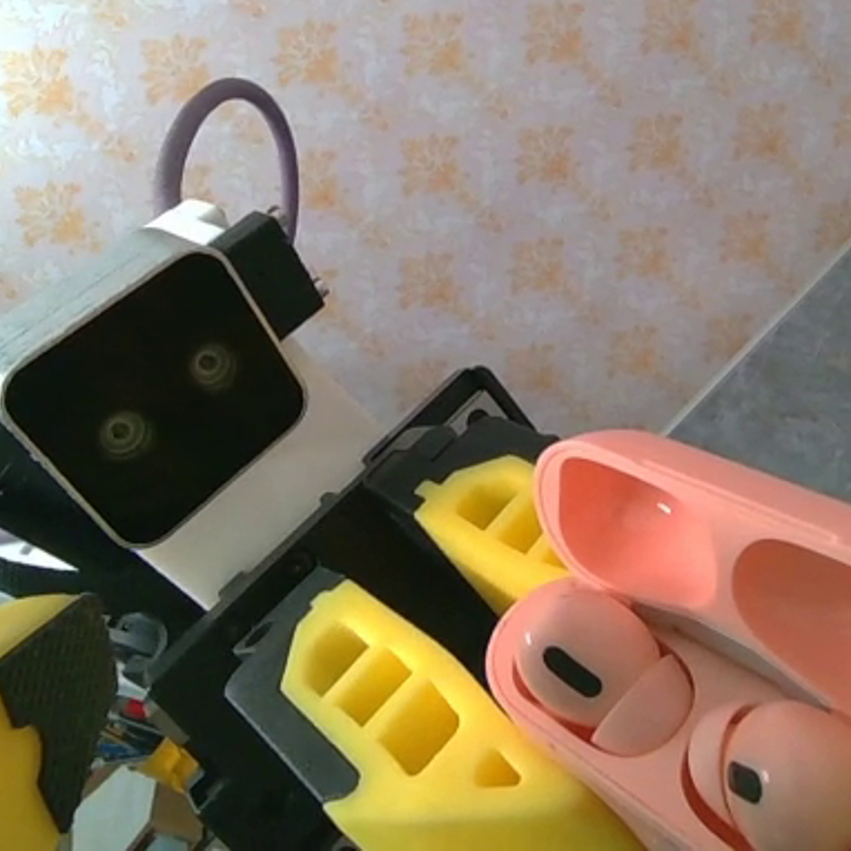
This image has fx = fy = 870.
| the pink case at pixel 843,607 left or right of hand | Right. |
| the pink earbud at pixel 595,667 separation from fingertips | 1.0 cm. |
